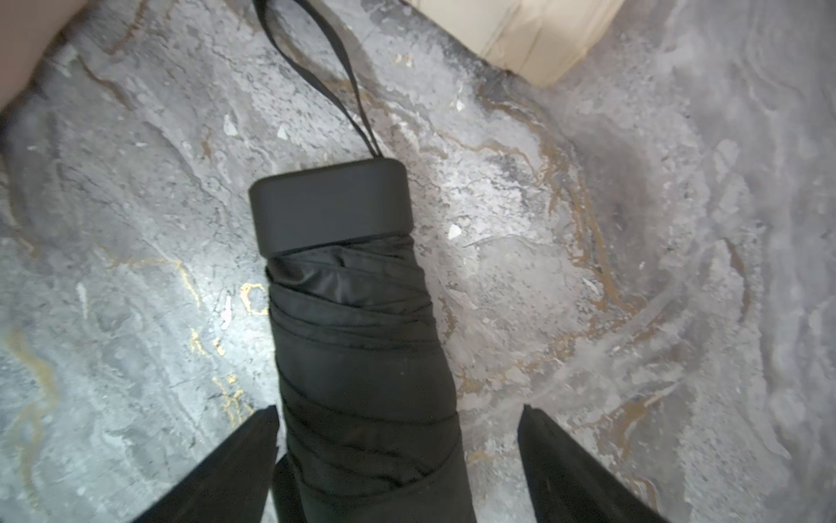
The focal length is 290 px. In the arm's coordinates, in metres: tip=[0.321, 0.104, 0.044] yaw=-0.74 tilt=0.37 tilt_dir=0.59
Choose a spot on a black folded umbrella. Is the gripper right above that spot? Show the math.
Black folded umbrella: at (344, 271)
Going straight down, the gripper lands at: (396, 372)
Error right in the picture ≈ -0.019 m
Error up in the picture ≈ 0.046 m
Picture right, in the arm's axes = (cos(yaw), sin(yaw)) = (cos(-0.74), sin(-0.74)) = (0.738, -0.674)
Picture up, in the arm's axes = (-sin(yaw), cos(yaw)) = (0.674, 0.738)
Move = error right · picture right + error up · picture up = -0.019 · (0.738, -0.674) + 0.046 · (0.674, 0.738) = (0.017, 0.047) m
New position = tip + move = (0.321, 0.104) + (0.017, 0.047) = (0.338, 0.151) m
Distance to move = √(0.017² + 0.047²) = 0.050 m
Lined up (within 0.02 m)? 0.050 ≥ 0.02, so no
